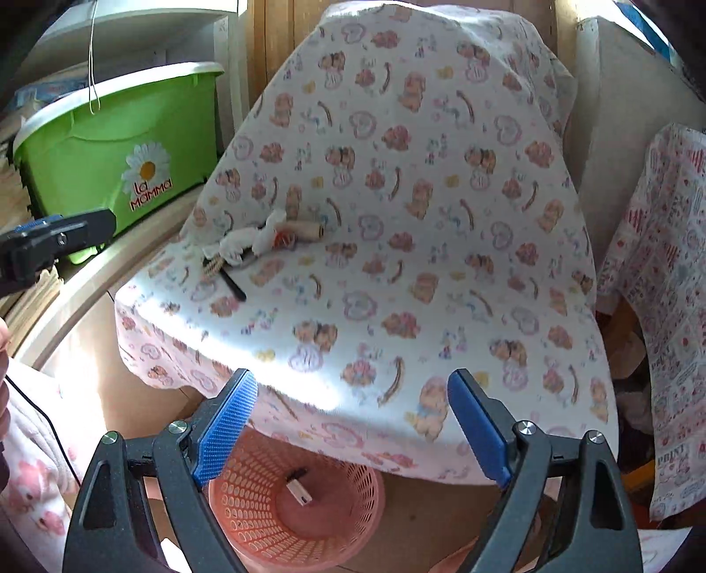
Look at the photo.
<question>Quick one: depth of the spot at pixel <441, 200>? (Unit: cm) Just the number.</question>
<answer>29.8</answer>
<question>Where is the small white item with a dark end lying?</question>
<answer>It is lying inside the pink basket on the floor.</answer>
<question>Which of the spot at pixel <414, 492> and the spot at pixel <449, 142> is at the greater distance from the camera?</question>
<answer>spot at pixel <414, 492></answer>
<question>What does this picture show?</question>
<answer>A gripper with blue pads is in front of a surface draped in white cloth with a teddy bear pattern, with a pink basket below and a green tub on a shelf to the left.</answer>
<question>What's farther from the viewpoint: the spot at pixel <216, 329> or the spot at pixel <534, 211>?</question>
<answer>spot at pixel <534, 211></answer>
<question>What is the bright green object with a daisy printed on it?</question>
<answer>A plastic tub</answer>
<question>What distance separates the pink perforated plastic basket at pixel <305, 507> from the camera? (Unit: cm) Just the number.</question>
<answer>41.9</answer>
